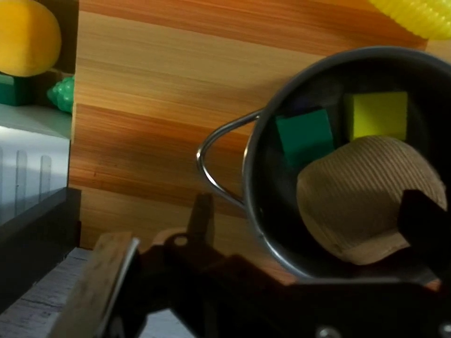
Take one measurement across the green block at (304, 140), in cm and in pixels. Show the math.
Physical size: about 2.9 cm
Edge pixels: (281, 146), (331, 134)
Size in pixels = sqrt((331 - 281)^2 + (146 - 134)^2) = 51 px
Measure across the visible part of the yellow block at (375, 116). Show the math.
Physical size: about 3.2 cm
Edge pixels: (350, 117), (407, 116)
Size in pixels = sqrt((407 - 350)^2 + (117 - 116)^2) = 57 px
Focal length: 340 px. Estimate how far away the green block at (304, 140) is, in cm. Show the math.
Depth = focal length * physical size / size in pixels = 340 * 2.9 / 51 = 19.3 cm
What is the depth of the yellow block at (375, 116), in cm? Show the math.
Depth = focal length * physical size / size in pixels = 340 * 3.2 / 57 = 19.1 cm
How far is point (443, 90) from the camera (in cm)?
18.0
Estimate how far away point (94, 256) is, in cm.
10.2
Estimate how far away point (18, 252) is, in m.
0.206
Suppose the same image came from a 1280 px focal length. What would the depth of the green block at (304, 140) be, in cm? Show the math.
Depth = focal length * physical size / size in pixels = 1280 * 2.9 / 51 = 72.8 cm
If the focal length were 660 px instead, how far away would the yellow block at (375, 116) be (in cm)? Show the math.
Depth = focal length * physical size / size in pixels = 660 * 3.2 / 57 = 37.1 cm
